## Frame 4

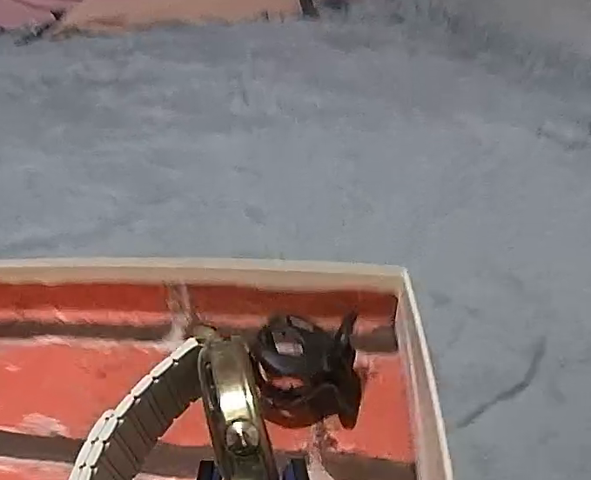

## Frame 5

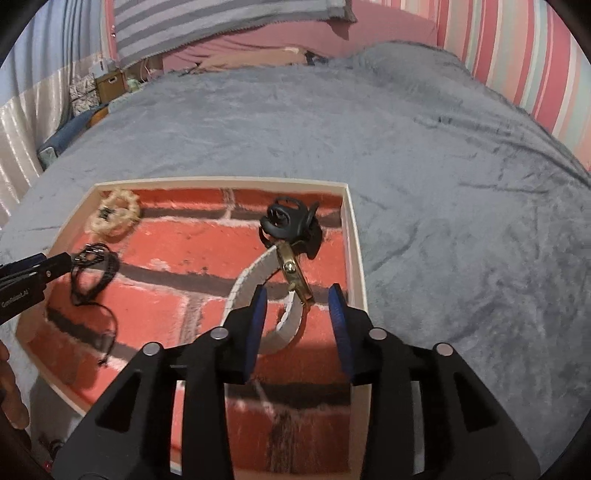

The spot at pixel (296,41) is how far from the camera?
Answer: That's 42.6 in.
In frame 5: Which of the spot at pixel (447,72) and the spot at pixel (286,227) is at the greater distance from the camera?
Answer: It's the spot at pixel (447,72).
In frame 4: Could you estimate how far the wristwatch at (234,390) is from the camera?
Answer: It's about 4.4 in away.
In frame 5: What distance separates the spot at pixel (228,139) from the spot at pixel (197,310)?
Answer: Somewhere around 11.5 in.
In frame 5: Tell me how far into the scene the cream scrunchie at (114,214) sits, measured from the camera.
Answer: 7.6 in or so.
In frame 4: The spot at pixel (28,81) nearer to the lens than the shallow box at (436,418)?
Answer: No.
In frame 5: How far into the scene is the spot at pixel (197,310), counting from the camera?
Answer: About 6.3 in from the camera.
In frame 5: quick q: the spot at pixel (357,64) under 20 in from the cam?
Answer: No.
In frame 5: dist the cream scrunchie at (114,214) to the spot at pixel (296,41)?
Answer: approx 60.1 in
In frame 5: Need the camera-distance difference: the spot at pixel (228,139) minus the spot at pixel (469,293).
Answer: Around 7.3 in deeper.
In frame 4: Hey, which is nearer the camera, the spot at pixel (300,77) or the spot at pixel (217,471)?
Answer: The spot at pixel (217,471) is closer.
